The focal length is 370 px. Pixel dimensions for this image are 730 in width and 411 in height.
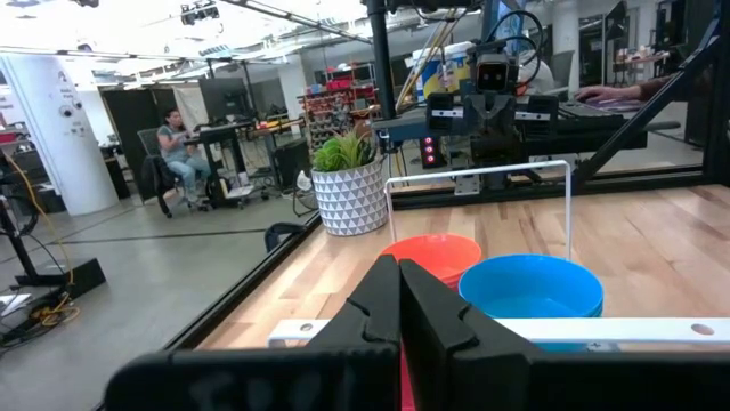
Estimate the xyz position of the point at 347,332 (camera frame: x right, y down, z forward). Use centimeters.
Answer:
(-0.4, 2.1, 6.3)

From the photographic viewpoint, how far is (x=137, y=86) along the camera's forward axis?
4.428 meters

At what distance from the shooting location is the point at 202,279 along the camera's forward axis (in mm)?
2386

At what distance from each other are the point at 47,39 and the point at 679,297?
5.636 m

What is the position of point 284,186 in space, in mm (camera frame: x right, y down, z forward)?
(-912, -244, 4032)

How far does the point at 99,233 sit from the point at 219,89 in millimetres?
1950

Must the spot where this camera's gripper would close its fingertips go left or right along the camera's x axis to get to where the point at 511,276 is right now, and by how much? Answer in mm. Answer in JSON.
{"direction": "right", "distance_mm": 127}

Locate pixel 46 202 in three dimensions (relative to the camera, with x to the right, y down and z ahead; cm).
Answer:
(-388.6, -7.7, 440.6)

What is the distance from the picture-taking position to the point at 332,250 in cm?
56.0

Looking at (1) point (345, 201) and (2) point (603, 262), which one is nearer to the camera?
(2) point (603, 262)

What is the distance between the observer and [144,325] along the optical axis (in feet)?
6.626

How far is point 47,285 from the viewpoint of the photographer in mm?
2531

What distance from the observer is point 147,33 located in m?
4.254

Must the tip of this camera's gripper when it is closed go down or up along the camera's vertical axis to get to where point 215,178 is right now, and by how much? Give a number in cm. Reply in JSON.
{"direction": "up", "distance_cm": 35.0}

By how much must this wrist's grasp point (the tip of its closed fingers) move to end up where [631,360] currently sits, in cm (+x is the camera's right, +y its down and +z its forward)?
(1.6, -0.4, -7.4)

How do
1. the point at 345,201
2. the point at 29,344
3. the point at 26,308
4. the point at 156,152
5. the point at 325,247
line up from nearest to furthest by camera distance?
1. the point at 325,247
2. the point at 345,201
3. the point at 29,344
4. the point at 26,308
5. the point at 156,152

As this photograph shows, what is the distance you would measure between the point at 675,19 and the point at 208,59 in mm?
5057

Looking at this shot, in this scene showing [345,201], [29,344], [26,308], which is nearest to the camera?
[345,201]

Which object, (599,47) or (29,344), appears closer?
(29,344)

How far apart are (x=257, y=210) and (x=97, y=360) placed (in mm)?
1815

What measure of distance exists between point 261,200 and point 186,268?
1263 mm

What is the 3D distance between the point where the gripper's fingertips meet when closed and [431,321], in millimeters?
40

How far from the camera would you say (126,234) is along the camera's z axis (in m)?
3.416

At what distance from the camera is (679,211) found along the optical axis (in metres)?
0.459

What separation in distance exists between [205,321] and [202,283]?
2139mm

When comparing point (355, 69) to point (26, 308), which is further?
point (355, 69)

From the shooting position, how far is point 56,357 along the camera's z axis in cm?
188.2
